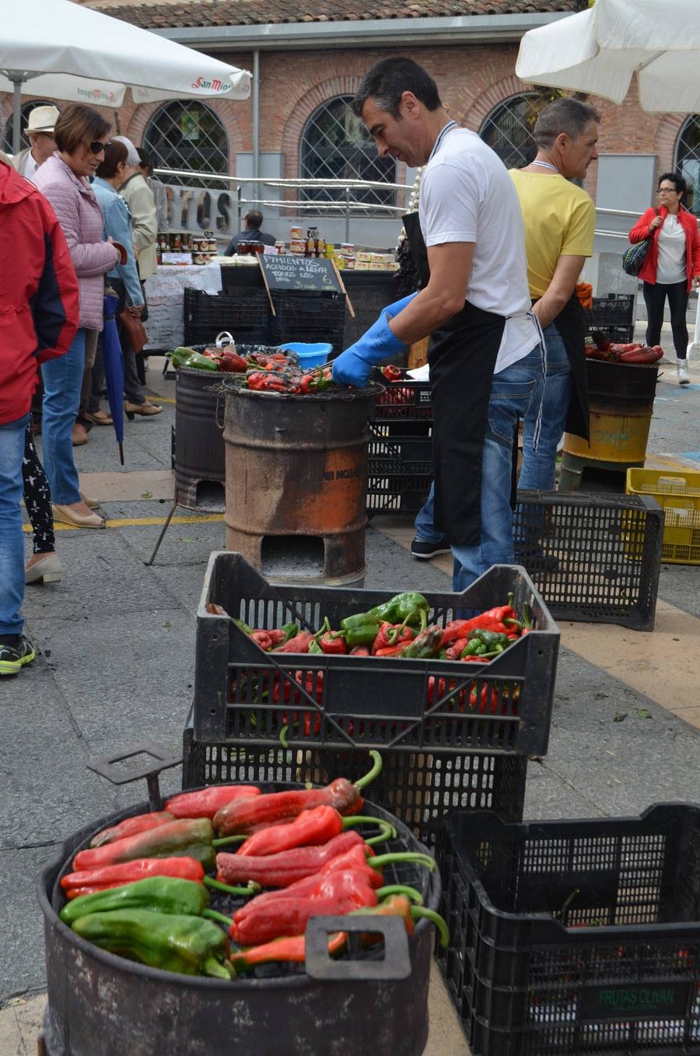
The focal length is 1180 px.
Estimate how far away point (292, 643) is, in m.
3.076
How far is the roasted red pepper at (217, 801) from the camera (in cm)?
245.7
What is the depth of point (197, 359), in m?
6.461
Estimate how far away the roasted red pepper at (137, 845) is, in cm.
227.0
